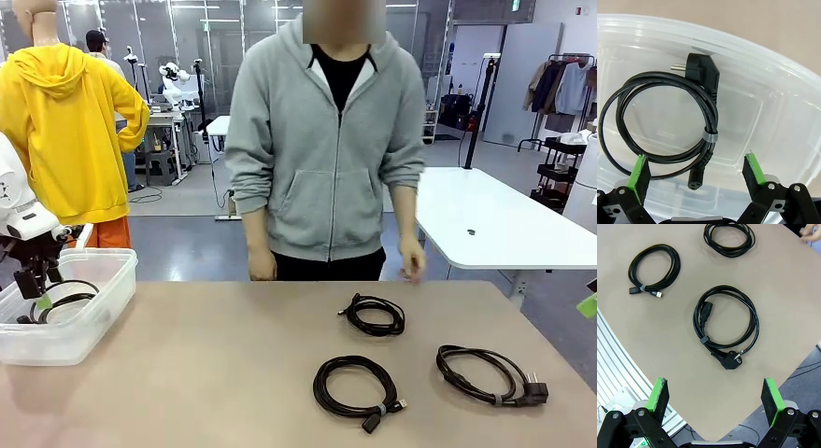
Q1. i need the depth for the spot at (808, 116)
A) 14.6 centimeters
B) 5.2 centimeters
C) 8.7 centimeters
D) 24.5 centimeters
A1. D

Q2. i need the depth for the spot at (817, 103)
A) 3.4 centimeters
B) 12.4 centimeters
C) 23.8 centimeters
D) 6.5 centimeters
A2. C

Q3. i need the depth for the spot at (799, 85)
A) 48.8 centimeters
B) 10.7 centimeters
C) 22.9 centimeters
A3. C

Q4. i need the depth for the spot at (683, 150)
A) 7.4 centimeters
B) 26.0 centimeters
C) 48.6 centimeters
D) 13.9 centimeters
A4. B

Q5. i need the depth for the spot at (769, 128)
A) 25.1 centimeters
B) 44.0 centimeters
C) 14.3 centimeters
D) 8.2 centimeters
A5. A

